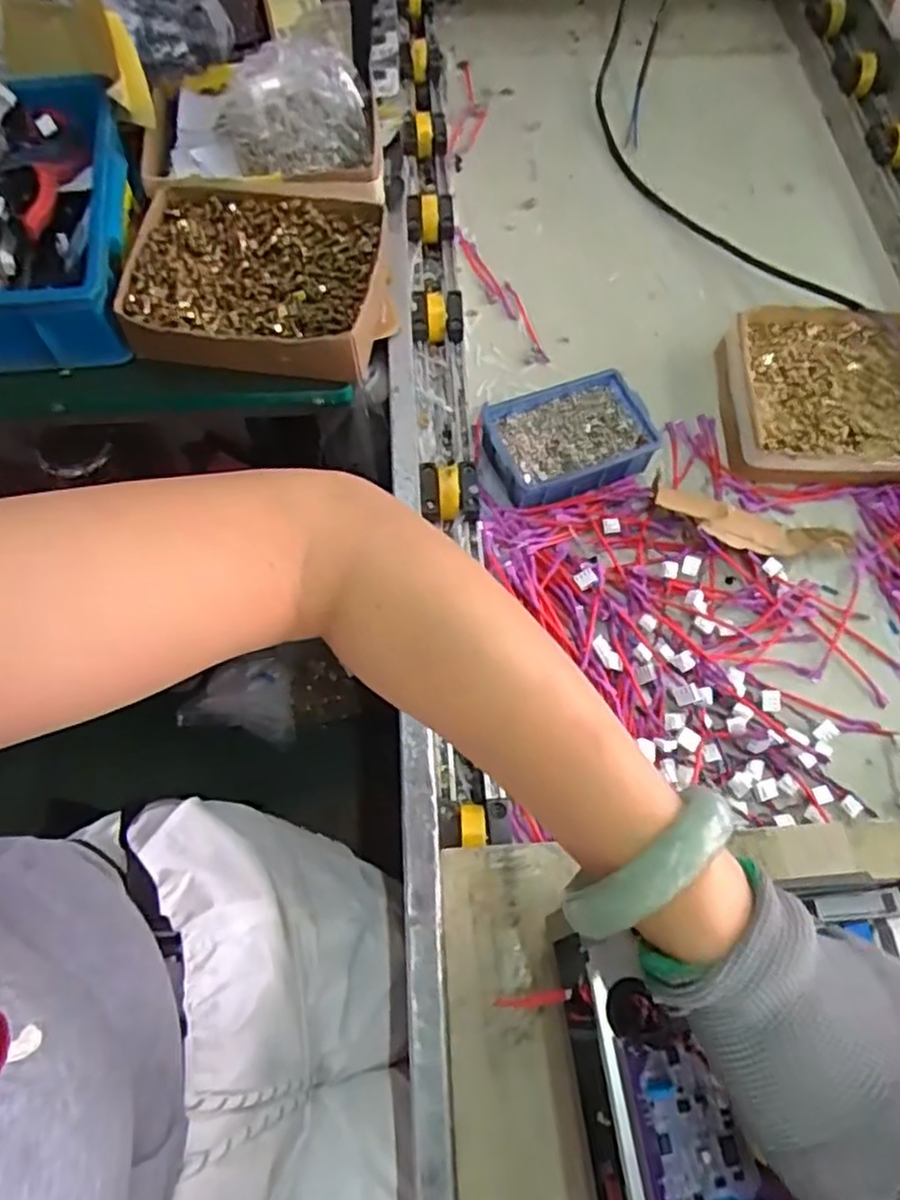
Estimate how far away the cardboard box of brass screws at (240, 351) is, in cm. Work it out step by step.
Edges: (114, 300), (400, 323)
Real span ≈ 25.7 cm
Span in the image = √((400 - 114)² + (323 - 300)²) = 287 px
Focal length ≈ 710 px
Depth = focal length · real span / span in the image = 710 · 25.7 / 287 = 63.6 cm
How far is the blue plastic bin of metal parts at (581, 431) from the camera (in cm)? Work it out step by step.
Edges: (490, 464), (649, 415)
Real span ≈ 15.7 cm
Span in the image = √((649 - 490)² + (464 - 415)²) = 166 px
Depth = focal length · real span / span in the image = 710 · 15.7 / 166 = 67.2 cm
